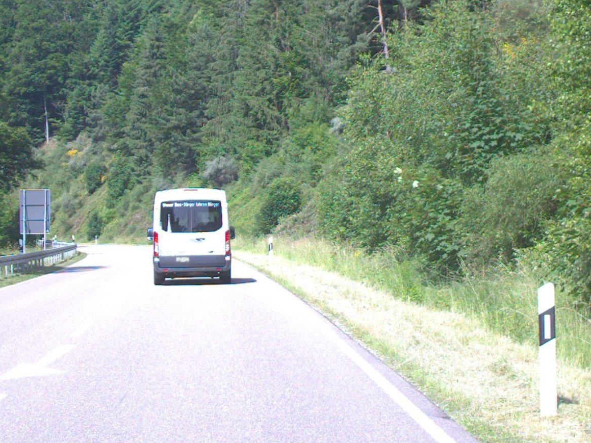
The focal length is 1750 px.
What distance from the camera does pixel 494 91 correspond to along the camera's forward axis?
35604mm

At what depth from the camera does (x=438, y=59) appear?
40.0 m

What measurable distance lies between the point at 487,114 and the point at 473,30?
4378 mm

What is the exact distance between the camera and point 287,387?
16.5 m

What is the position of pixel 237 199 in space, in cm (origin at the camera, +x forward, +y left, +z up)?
(4378, 146, 54)

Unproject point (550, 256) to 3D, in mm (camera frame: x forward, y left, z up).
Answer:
(28906, -4187, -564)

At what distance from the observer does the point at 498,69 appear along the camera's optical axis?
119 feet

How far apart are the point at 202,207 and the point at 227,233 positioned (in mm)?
907

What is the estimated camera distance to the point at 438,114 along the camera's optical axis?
38.0 m

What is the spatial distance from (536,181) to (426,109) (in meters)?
6.95

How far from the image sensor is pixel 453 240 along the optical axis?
3497cm

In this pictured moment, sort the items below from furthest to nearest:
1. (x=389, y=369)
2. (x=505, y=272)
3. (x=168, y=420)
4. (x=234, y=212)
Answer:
(x=234, y=212) → (x=505, y=272) → (x=389, y=369) → (x=168, y=420)

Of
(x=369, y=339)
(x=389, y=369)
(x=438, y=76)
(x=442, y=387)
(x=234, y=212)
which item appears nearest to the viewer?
(x=442, y=387)

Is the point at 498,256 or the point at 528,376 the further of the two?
the point at 498,256

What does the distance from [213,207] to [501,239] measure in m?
13.5

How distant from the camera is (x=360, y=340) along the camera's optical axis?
2265 centimetres

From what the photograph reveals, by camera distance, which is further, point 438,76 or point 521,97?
point 438,76

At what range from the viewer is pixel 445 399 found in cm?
1559

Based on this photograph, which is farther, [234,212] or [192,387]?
[234,212]

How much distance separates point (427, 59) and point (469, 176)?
20.5ft

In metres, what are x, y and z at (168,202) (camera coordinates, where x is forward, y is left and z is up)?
(43.68, 3.18, 0.49)

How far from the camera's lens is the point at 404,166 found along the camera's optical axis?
128 ft

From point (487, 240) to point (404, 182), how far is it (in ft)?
16.8
